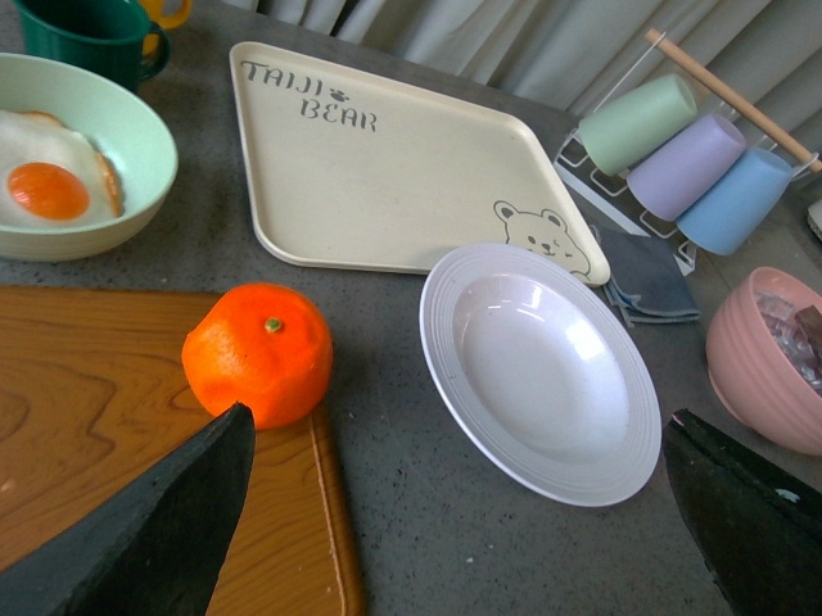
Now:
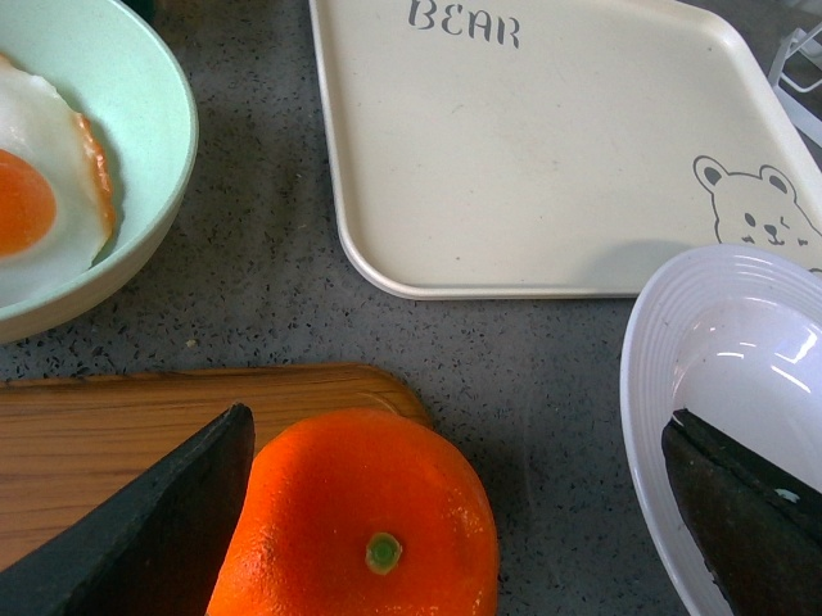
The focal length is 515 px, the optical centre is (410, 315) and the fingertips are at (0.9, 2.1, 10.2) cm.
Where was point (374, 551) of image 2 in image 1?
[269, 323]
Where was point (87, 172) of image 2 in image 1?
[104, 184]
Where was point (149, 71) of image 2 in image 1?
[147, 131]
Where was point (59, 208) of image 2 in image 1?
[91, 200]
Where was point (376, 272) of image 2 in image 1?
[277, 248]
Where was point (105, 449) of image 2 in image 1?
[120, 319]
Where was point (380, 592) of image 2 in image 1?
[271, 339]
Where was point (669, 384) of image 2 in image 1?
[458, 317]
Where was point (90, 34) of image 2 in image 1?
[111, 111]
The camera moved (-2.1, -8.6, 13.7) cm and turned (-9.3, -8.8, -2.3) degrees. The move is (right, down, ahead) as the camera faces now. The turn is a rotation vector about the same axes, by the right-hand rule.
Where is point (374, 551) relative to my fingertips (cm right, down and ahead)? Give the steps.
Match in image 1: (269, 323)
Lens distortion: small
Without the rotation = (269, 323) rotated by (9.3, 8.8, 2.3) degrees = (352, 236)
Shift in y = 236 − 551 = -315 px
Pixels from centre = 236 − 315 = -79 px
Depth = (focal length × move down − pixels from centre × move ahead) / shift = (515 × (-8.6) − (-79) × 13.7) / (-315) = (-4429 − (-1082.3)) / (-315) = -3346.7 / (-315) = 10.6 cm
Right of the camera = (x − centre x) × depth / focal length = (374 − 410) × 10.6 / 515 = -0.7 cm
Down from the camera = (y − centre y) × depth / focal length = (551 − 315) × 10.6 / 515 = 4.9 cm
From the fingertips = (right, down, depth) − fingertips = (-0.7, 4.9, 10.6) − (0.9, 2.1, 10.2) = (-1.6, 2.8, 0.4) cm
Would the fingertips close on that exact spot? no
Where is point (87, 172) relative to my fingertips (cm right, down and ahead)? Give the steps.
Match in image 1: (104, 184)
Lens distortion: small
Without the rotation = (104, 184) rotated by (9.3, 8.8, 2.3) degrees = (196, 93)
Shift in x = 196 − 87 = 109 px
Pixels from centre = 196 − 410 = -214 px
Depth = (focal length × move right − pixels from centre × move ahead) / shift = (515 × (-2.1) − (-214) × 13.7) / 109 = (-1081.5 − (-2931.8)) / 109 = 1850.3 / 109 = 17.0 cm
Right of the camera ≈ -10.8 cm
Down from the camera ≈ -4.8 cm
From the fingertips = (right, down, depth) − fingertips = (-10.8, -4.8, 17.0) − (0.9, 2.1, 10.2) = (-11.7, -6.9, 6.8) cm
Would the fingertips close on that exact spot? no
